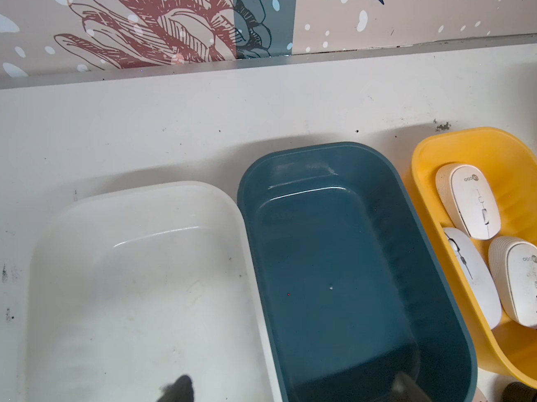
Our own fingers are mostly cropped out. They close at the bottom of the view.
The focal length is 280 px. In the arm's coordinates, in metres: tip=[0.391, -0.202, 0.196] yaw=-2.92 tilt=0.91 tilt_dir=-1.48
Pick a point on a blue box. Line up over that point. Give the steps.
Blue box: pixel (338, 287)
Spot straight below the gripper: (265, 375)
Offset right in the picture ≈ 0.081 m
Offset up in the picture ≈ 0.076 m
Picture right, in the arm's axes = (cos(yaw), sin(yaw)) = (cos(-2.92), sin(-2.92)) = (-0.976, -0.220)
Picture up, in the arm's axes = (-sin(yaw), cos(yaw)) = (0.220, -0.976)
Move = offset right × picture right + offset up × picture up = 0.081 × (-0.976, -0.220) + 0.076 × (0.220, -0.976) = (-0.062, -0.092) m
New position = tip + move = (0.391, -0.202) + (-0.062, -0.092) = (0.329, -0.294) m
Length of the move = √((-0.062)² + (-0.092)²) = 0.111 m
Already lined up (within 0.02 m)? 0.111 ≥ 0.02, so no
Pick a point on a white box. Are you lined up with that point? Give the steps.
White box: pixel (137, 287)
Spot straight below the gripper: (265, 375)
Offset right in the picture ≈ -0.120 m
Offset up in the picture ≈ 0.069 m
Picture right, in the arm's axes = (cos(yaw), sin(yaw)) = (cos(-2.92), sin(-2.92)) = (-0.976, -0.220)
Picture up, in the arm's axes = (-sin(yaw), cos(yaw)) = (0.220, -0.976)
Move = offset right × picture right + offset up × picture up = -0.120 × (-0.976, -0.220) + 0.069 × (0.220, -0.976) = (0.132, -0.041) m
New position = tip + move = (0.391, -0.202) + (0.132, -0.041) = (0.523, -0.243) m
Length of the move = √(0.132² + (-0.041)²) = 0.138 m
Lined up (within 0.02 m)? 0.138 ≥ 0.02, so no
